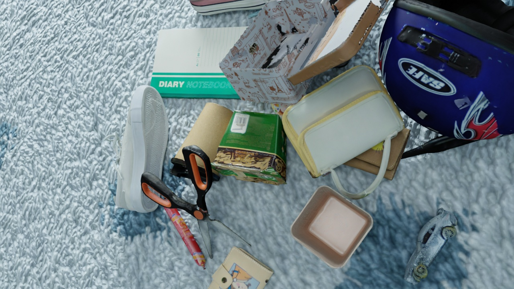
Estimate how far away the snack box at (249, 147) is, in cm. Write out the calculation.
Edges: (211, 163), (286, 163)
Actual size ≈ 12.6 cm
Size in the image = 286 - 211 = 75 px
Focal length ≈ 370 px
Depth = focal length × actual size / size in the image = 370 × 12.6 / 75 = 62.2 cm
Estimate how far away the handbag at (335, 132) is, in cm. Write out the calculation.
Edges: (313, 90), (374, 190)
Actual size ≈ 17.8 cm
Size in the image = √((374 - 313)² + (190 - 90)²) = 117 px
Depth = focal length × actual size / size in the image = 370 × 17.8 / 117 = 56.3 cm
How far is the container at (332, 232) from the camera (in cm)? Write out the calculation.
Edges: (304, 206), (358, 245)
Actual size ≈ 10.2 cm
Size in the image = √((358 - 304)² + (245 - 206)²) = 67 px
Depth = focal length × actual size / size in the image = 370 × 10.2 / 67 = 56.3 cm
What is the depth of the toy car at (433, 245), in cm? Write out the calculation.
Edges: (451, 213), (404, 279)
Actual size ≈ 11.9 cm
Size in the image = √((451 - 404)² + (279 - 213)²) = 81 px
Depth = focal length × actual size / size in the image = 370 × 11.9 / 81 = 54.4 cm
